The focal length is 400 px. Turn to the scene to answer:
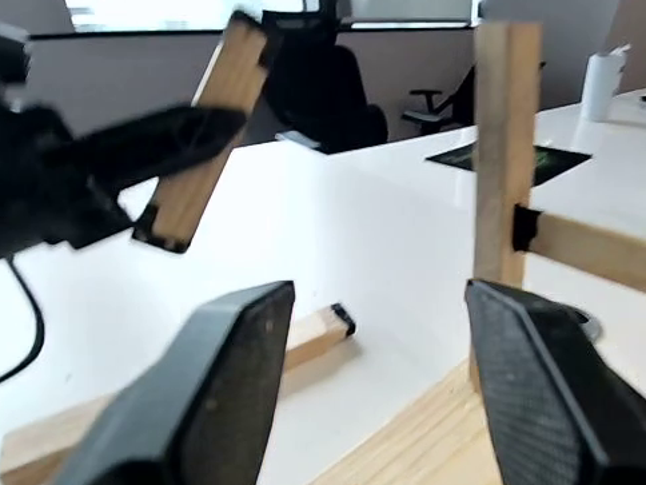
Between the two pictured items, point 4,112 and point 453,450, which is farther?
point 453,450

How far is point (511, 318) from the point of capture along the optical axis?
0.071m

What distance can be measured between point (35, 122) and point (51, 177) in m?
0.023

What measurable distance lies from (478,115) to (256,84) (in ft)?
0.382

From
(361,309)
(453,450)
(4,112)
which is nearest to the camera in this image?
(4,112)

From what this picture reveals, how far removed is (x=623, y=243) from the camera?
17.9 centimetres

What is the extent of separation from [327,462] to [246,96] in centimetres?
21.4

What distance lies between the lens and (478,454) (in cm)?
21.0

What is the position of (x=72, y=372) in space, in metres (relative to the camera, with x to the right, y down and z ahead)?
(-0.195, 0.103, 0.336)

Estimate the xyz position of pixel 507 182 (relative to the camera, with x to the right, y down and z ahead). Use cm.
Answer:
(9.8, -3.2, 20.9)

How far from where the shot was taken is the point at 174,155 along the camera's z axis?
0.644 feet

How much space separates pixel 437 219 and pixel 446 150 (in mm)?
395

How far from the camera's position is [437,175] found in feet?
2.423

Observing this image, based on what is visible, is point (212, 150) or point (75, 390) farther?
point (75, 390)

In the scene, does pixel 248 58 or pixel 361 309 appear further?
pixel 361 309

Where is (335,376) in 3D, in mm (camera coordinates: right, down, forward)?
(10, 103, 306)

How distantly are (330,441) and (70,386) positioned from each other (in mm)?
205

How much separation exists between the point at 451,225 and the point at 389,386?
0.308 m

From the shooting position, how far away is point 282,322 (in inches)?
3.66

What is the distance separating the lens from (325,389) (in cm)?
29.4

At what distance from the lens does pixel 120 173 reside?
189 mm

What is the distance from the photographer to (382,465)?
211 mm

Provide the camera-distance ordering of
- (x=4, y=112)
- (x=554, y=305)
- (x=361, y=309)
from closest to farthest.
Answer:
1. (x=554, y=305)
2. (x=4, y=112)
3. (x=361, y=309)
